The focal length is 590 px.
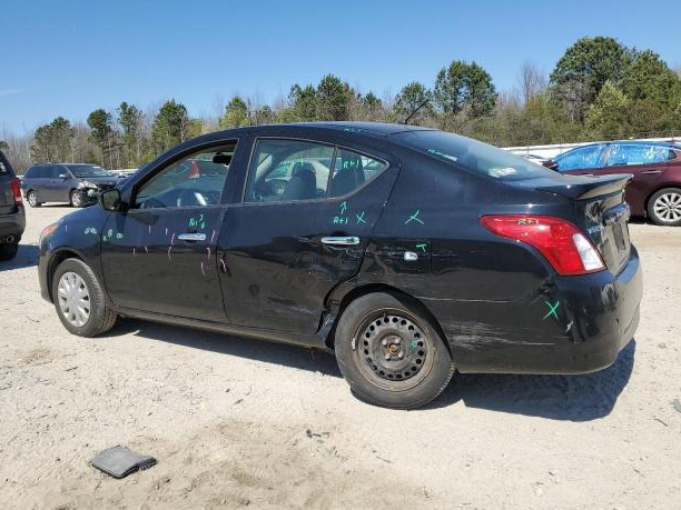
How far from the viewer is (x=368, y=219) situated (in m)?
3.45

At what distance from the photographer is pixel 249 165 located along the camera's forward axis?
13.4 feet

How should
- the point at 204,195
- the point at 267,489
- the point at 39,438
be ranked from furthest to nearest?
the point at 204,195 → the point at 39,438 → the point at 267,489

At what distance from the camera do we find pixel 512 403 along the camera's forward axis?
11.9 ft

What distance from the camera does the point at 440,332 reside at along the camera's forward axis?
3.36m

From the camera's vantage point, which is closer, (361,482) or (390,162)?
(361,482)

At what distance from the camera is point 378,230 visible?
3.39m

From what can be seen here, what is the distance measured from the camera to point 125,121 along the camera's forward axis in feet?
181

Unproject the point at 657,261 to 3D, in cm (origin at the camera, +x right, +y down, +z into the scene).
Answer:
(398, 8, 747)

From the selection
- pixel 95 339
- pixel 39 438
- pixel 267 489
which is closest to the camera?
pixel 267 489

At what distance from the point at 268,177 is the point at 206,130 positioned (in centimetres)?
5256

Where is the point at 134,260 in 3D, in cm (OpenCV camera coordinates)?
(-160, 4, 457)

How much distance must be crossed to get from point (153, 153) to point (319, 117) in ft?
55.9

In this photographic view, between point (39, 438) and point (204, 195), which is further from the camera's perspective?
point (204, 195)

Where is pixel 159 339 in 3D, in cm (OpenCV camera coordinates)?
(-156, 73, 509)

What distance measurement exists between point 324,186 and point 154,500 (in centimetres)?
201

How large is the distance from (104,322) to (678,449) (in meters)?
4.26

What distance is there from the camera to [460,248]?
3.15m

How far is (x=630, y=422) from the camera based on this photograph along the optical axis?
132 inches

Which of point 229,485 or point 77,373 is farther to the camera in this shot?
point 77,373

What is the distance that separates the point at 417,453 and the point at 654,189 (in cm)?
920

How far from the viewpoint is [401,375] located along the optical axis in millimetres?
3512

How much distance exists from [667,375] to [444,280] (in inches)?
74.9
